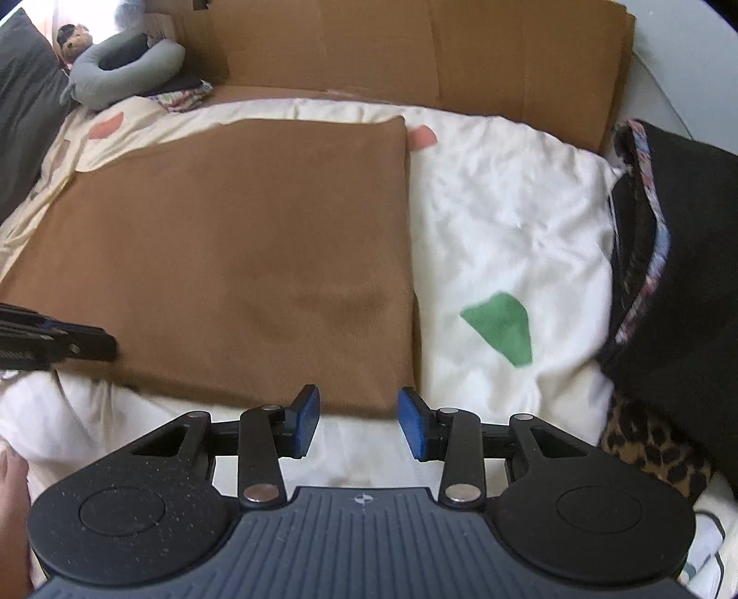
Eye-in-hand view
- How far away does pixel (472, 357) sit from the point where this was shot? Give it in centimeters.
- roughly 20.0 cm
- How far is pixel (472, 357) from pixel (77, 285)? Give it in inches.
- roughly 13.4 in
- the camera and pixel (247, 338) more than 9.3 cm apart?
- yes
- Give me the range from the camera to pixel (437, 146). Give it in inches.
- roughly 13.3 in
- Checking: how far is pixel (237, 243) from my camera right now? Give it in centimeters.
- roughly 25.1 cm
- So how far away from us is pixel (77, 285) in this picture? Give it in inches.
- roughly 9.4 in
